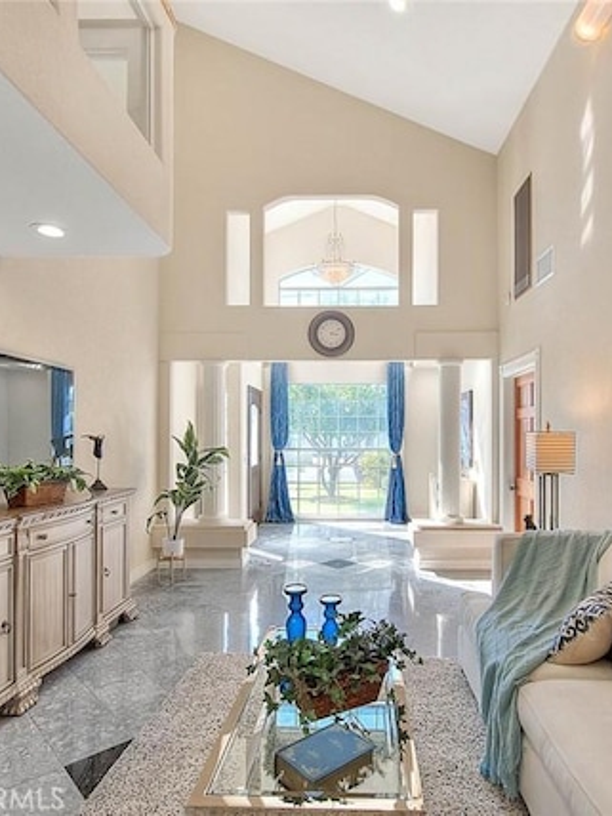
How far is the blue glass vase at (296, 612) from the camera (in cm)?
243.6
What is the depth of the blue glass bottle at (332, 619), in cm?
241.6
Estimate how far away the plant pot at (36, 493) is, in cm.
356.5
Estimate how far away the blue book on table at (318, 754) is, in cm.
185.9
